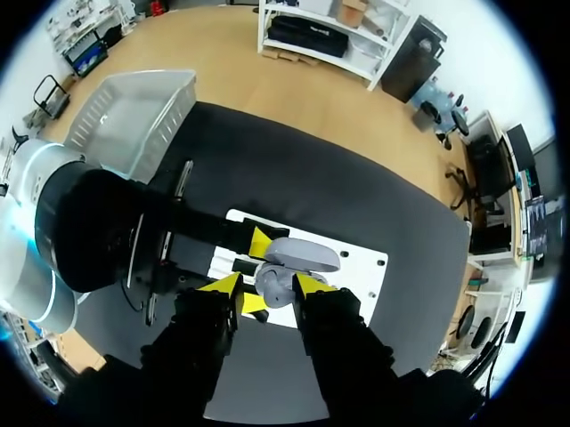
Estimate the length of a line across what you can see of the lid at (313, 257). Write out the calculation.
True size ≈ 4.6 cm
Opposite edges: (267, 249), (340, 263)
Size in the image = √((340 - 267)² + (263 - 249)²) = 74 px
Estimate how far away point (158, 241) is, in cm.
11.5
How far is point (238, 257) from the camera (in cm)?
27.8
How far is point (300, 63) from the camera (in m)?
1.400
